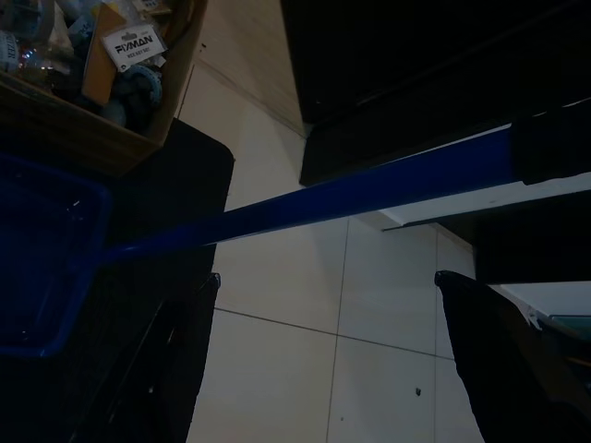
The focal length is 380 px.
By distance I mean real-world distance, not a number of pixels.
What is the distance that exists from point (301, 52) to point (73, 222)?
674 mm

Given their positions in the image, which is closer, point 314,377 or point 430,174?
point 430,174

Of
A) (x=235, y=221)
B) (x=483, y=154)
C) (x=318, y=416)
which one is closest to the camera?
(x=483, y=154)

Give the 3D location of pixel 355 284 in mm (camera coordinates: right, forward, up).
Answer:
(168, 965, -189)

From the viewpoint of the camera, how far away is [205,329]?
99 mm

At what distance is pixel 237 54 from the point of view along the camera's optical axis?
33.75 inches

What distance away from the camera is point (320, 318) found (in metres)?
0.89

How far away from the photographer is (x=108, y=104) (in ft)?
1.69

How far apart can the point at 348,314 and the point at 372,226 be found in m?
0.26

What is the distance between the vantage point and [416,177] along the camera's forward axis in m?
0.14

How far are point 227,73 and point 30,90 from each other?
1.594 ft

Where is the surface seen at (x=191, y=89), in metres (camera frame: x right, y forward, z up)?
(-0.206, 0.760, 0.253)

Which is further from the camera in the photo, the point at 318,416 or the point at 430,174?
the point at 318,416

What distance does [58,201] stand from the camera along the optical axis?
532 millimetres

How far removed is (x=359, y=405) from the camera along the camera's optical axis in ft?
2.98

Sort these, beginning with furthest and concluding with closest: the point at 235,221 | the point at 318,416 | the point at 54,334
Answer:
the point at 318,416, the point at 54,334, the point at 235,221

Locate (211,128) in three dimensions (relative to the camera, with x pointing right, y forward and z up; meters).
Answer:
(-0.168, 0.778, 0.177)

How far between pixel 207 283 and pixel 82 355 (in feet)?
1.73

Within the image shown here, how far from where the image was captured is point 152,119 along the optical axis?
1.798 ft

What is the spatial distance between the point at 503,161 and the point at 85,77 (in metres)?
0.51

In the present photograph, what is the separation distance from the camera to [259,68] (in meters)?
0.89

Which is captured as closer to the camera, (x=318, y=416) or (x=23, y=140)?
(x=23, y=140)

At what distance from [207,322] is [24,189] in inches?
21.11
